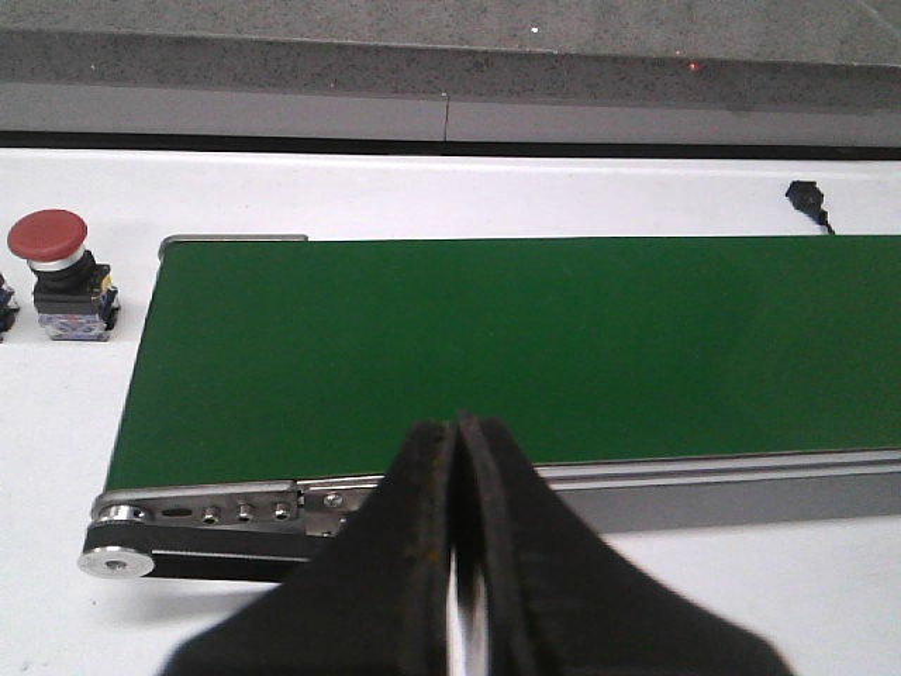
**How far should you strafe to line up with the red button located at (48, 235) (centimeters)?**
21.0 left

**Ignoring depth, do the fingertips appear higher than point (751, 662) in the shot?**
yes

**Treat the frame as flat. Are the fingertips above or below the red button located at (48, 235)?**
below

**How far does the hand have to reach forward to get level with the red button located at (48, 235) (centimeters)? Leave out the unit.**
26.8

